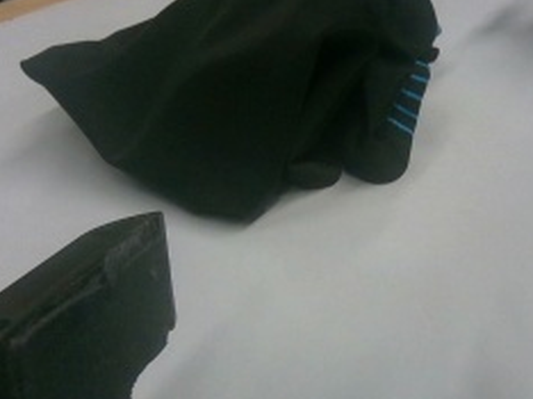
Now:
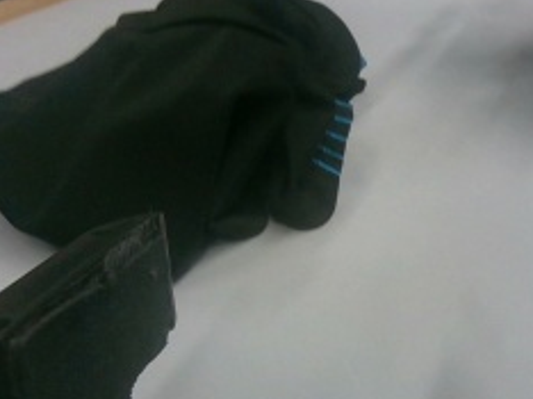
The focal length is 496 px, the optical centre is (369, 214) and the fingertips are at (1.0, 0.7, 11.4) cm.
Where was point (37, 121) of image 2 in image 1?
[131, 62]
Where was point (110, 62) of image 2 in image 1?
[201, 8]
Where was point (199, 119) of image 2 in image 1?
[284, 60]
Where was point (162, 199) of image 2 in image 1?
[244, 140]
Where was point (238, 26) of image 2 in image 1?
out of view
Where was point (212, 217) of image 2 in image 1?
[291, 159]
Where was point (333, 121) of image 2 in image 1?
[410, 79]
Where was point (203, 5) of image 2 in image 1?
out of view
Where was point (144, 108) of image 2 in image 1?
[232, 49]
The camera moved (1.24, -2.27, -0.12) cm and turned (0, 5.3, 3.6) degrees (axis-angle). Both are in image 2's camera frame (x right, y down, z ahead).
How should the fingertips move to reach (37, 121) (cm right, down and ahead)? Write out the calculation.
Same point in image 1: (131, 62)
Lens distortion: small
With the camera's turn undone = (131, 62) rotated by (0, -5.3, -3.6) degrees = (62, 72)
Shift in y = 72 − 121 = -49 px
Pixels from centre = 72 − 214 = -142 px
Depth = (focal length × move down − pixels from centre × move ahead) ÷ shift = (496 × (-2.27) − (-142) × (-0.12)) ÷ (-49) = (-1125.92 − 17.04) ÷ (-49) = -1142.96 ÷ (-49) = 23.3 cm
Right of the camera ≈ -15.8 cm
Down from the camera ≈ -4.4 cm
From the fingertips = (right, down, depth) − fingertips = (-15.8, -4.4, 23.3) − (1.0, 0.7, 11.4) = (-16.8, -5.1, 11.9) cm
Is that point where the fingertips would close? no
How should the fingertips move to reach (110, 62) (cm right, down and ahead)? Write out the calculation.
Same point in image 1: (201, 8)
Lens distortion: small
With the camera's turn undone = (201, 8) rotated by (0, -5.3, -3.6) degrees = (135, 13)
Shift in y = 13 − 62 = -49 px
Pixels from centre = 13 − 214 = -201 px
Depth = (focal length × move down − pixels from centre × move ahead) ÷ shift = (496 × (-2.27) − (-201) × (-0.12)) ÷ (-49) = (-1125.92 − 24.12) ÷ (-49) = -1150.04 ÷ (-49) = 23.5 cm
Right of the camera ≈ -12.4 cm
Down from the camera ≈ -7.3 cm
From the fingertips = (right, down, depth) − fingertips = (-12.4, -7.3, 23.5) − (1.0, 0.7, 11.4) = (-13.4, -8.0, 12.1) cm
Is that point where the fingertips would close? no
